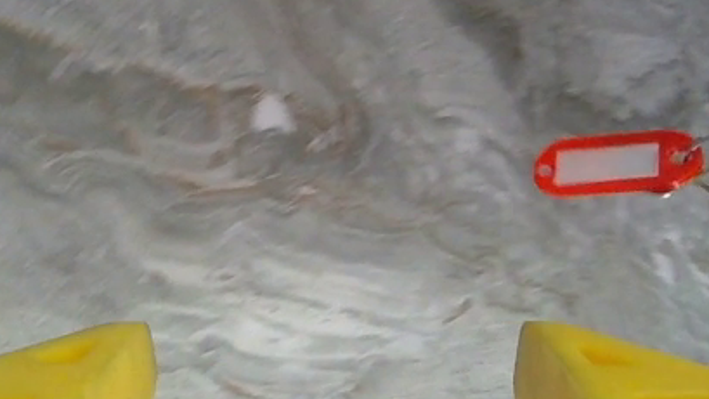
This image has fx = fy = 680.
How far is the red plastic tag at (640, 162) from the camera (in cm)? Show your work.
True size ≈ 4.8 cm
Opposite edges: (534, 166), (704, 160)
Size in the image = sqrt((704 - 534)^2 + (166 - 160)^2) = 170 px
Depth = focal length * true size / size in the image = 680 * 4.8 / 170 = 19.2 cm
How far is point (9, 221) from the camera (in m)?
0.223
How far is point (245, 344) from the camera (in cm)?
27.0
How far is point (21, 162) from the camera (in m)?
0.229
